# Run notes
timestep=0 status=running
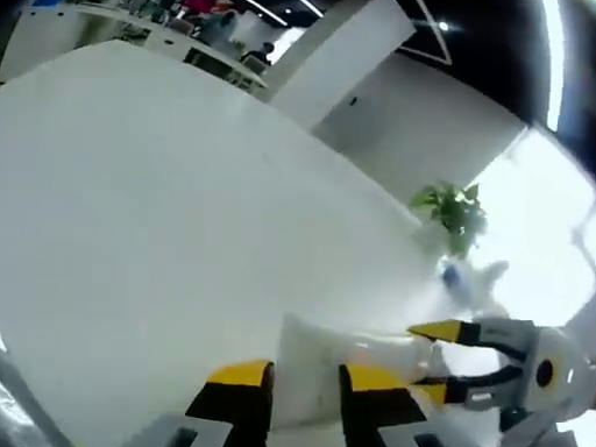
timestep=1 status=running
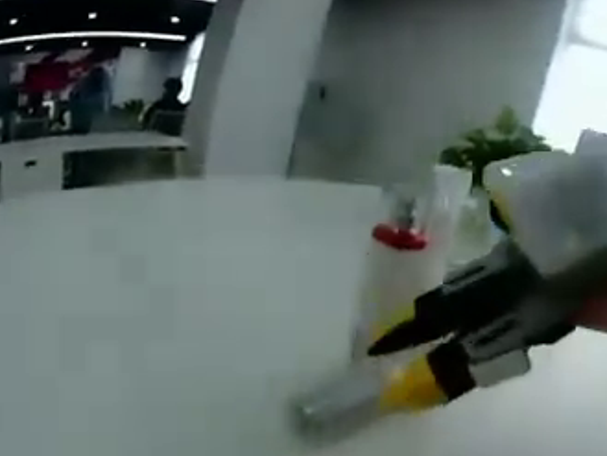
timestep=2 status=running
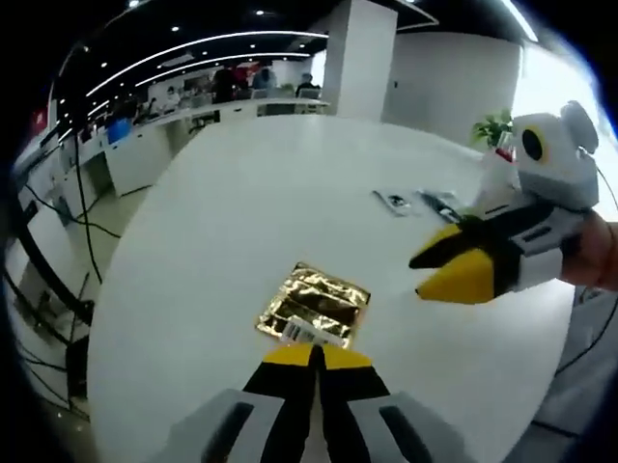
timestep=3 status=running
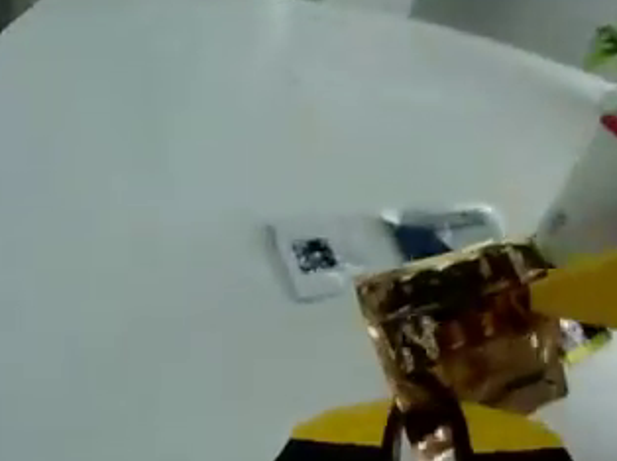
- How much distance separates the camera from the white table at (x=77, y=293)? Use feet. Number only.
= 0.7
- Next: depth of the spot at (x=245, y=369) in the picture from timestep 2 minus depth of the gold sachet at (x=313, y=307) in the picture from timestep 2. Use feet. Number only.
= -0.1
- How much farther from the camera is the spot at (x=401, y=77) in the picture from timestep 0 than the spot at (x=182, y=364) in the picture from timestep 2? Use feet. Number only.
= 8.8
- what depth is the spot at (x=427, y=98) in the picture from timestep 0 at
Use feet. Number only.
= 8.1
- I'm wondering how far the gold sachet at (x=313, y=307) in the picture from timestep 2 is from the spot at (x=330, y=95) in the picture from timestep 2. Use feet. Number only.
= 9.8
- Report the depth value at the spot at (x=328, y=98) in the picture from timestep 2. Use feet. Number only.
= 7.4
